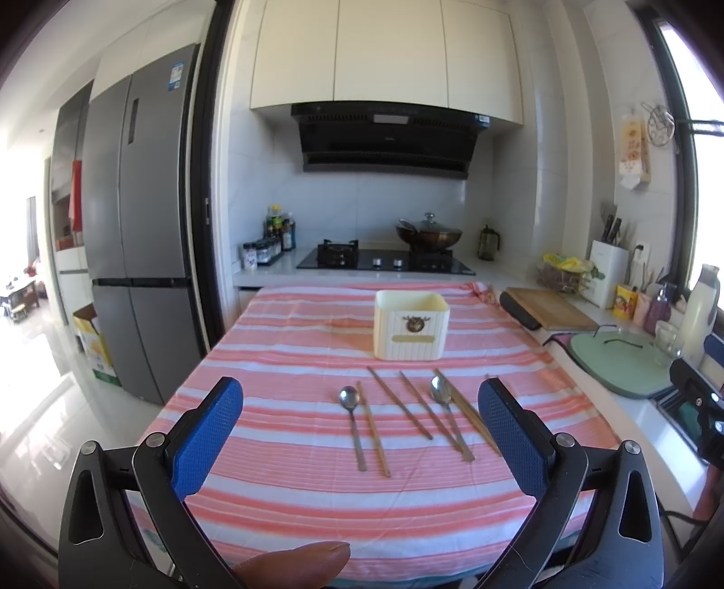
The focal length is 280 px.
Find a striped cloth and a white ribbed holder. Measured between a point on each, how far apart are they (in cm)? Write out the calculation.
Striped cloth: at (285, 483), depth ≈ 31.0 cm
White ribbed holder: at (411, 320), depth ≈ 58.1 cm
Offset across the image ≈ 29.4 cm
Depth offset = 58.1 − 31.0 = 27.1 cm
Straight-line distance = √(offset across the image² + depth offset²) = √(29.4² + 27.1²) = 40.0 cm
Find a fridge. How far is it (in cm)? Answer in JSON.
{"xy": [154, 207], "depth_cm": 88.2}
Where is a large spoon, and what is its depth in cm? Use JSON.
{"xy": [348, 395], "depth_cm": 47.8}
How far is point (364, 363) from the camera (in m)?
0.60
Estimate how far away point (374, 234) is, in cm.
154.5
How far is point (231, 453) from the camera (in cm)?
34.6
